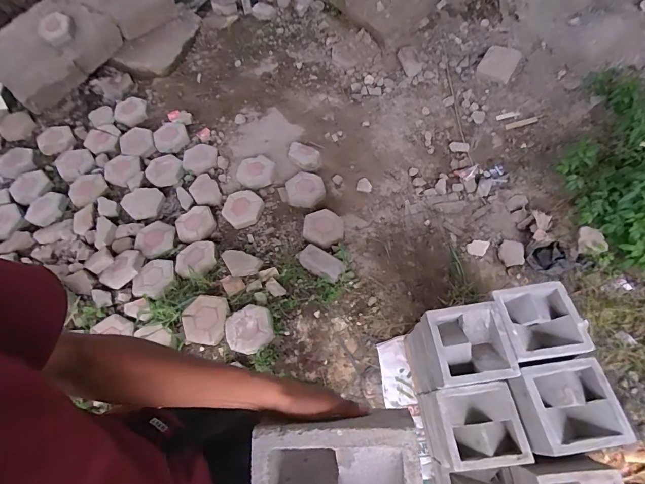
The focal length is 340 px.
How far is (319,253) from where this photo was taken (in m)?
1.606

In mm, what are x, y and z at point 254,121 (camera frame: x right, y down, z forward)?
(-420, -750, 2125)

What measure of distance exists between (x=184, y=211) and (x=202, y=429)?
1511 mm

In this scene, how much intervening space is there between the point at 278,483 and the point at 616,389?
4.750ft

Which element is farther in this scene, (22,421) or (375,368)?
(375,368)

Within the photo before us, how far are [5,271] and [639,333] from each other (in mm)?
1829

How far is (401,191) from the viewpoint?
1875 mm

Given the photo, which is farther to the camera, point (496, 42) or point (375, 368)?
point (496, 42)

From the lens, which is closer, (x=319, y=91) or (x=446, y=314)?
(x=446, y=314)

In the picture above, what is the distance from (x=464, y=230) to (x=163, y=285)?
1.467 metres

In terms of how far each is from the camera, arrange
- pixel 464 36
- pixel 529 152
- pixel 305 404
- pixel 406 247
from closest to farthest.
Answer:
pixel 305 404, pixel 406 247, pixel 529 152, pixel 464 36

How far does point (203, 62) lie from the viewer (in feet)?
7.556

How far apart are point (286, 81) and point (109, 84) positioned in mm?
1152

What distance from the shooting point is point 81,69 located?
6.827 ft

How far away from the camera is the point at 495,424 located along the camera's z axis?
36.87 inches

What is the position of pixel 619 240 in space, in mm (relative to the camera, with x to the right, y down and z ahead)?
(1198, -7, 1380)

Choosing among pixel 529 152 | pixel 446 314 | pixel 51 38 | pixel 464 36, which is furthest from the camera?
pixel 464 36

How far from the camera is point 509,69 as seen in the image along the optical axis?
212.8 cm

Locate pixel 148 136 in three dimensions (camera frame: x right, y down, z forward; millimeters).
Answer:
(-1045, -634, 2057)

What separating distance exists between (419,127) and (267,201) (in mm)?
1025

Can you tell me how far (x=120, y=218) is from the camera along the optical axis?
1825 millimetres

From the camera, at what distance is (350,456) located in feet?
1.340

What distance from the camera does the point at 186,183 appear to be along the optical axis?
1922mm
